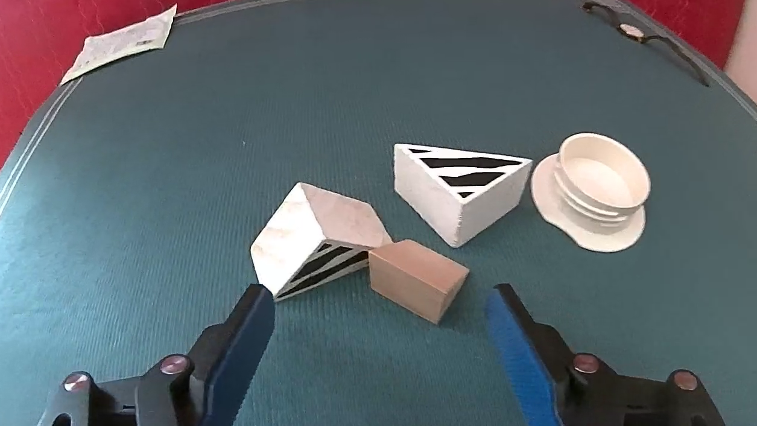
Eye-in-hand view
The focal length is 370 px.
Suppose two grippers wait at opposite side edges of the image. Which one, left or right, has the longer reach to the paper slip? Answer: right
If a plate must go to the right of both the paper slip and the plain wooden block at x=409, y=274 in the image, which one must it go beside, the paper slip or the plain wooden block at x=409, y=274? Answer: the plain wooden block
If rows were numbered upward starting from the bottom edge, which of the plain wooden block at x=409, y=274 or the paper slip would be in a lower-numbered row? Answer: the plain wooden block
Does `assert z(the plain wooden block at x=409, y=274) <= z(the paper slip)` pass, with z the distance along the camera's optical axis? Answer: yes
